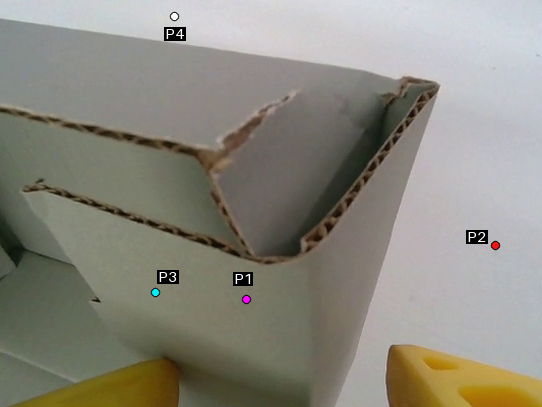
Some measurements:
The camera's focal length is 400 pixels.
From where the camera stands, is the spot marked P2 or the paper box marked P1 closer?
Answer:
the paper box marked P1
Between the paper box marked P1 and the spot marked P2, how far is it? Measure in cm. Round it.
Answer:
about 22 centimetres
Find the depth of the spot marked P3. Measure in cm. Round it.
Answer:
about 7 centimetres
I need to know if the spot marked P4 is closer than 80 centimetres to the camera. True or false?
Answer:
true
